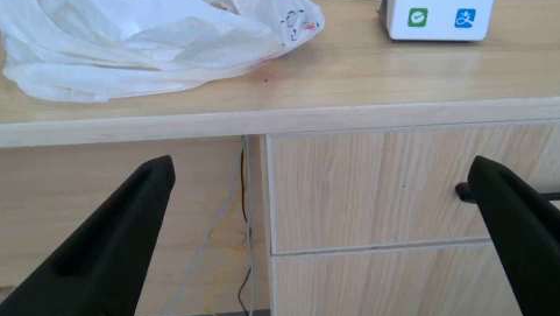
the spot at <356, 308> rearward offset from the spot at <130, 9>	21.0 centimetres
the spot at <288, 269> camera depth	40.1 centimetres
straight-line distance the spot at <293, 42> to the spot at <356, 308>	31.8 centimetres
